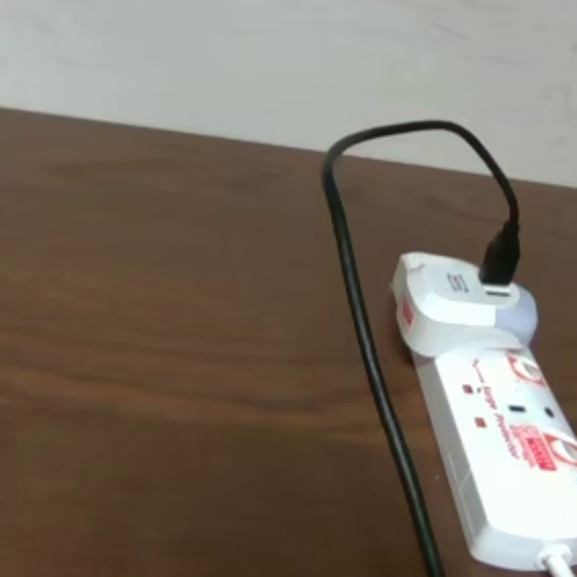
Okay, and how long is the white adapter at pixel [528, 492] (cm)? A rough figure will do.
16 centimeters.
